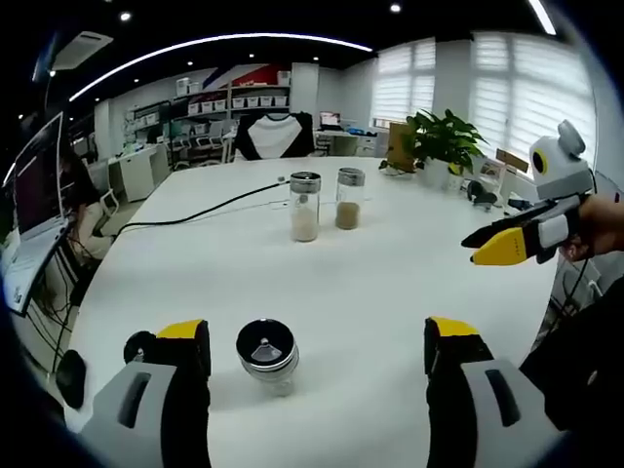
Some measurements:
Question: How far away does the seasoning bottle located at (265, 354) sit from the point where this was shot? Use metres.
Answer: 0.118

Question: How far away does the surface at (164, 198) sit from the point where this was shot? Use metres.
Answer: 0.549

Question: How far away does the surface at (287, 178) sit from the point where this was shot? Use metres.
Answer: 0.722

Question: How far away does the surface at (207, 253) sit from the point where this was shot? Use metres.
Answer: 0.337

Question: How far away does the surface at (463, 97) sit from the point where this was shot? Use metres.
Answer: 1.645

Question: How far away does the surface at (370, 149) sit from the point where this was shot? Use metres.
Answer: 2.356

